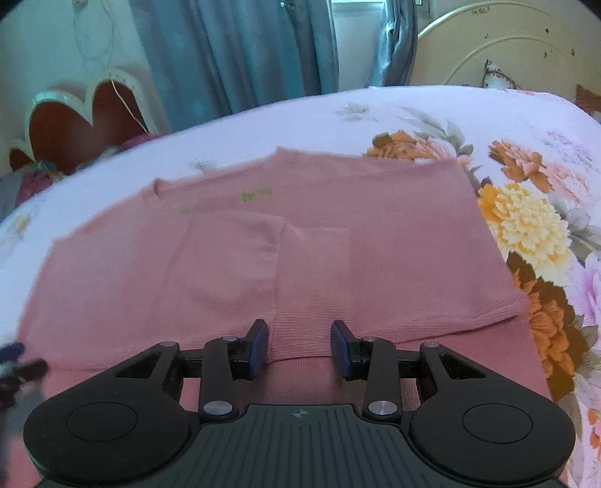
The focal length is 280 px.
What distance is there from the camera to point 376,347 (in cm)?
9.2

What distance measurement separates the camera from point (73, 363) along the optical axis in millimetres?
170

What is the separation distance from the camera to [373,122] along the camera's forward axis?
0.349 metres

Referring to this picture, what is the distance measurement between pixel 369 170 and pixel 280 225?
119 mm

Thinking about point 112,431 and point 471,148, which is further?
point 471,148

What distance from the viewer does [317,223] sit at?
233 millimetres

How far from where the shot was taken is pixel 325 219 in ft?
0.769

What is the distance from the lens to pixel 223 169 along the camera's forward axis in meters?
0.324

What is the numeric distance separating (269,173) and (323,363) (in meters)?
0.224

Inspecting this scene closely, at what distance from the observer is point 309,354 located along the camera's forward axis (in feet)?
0.462

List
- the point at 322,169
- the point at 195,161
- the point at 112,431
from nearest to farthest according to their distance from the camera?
the point at 112,431
the point at 322,169
the point at 195,161

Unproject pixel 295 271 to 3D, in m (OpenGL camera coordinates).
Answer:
(-0.003, -0.007, -0.199)

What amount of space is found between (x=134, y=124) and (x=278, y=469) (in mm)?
1561

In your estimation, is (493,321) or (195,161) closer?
(493,321)

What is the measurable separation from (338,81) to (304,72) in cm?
18.2

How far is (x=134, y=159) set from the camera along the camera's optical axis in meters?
0.439

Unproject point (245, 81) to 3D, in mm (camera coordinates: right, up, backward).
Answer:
(-243, 801, -1038)

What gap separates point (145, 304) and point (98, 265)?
0.106 m

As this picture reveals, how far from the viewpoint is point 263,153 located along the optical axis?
33.9cm

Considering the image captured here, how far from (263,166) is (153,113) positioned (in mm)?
1237

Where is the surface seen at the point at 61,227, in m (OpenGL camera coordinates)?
(-0.417, 0.059, -0.353)

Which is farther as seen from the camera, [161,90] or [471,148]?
[161,90]

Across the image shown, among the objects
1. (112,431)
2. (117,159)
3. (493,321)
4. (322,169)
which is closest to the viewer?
(112,431)
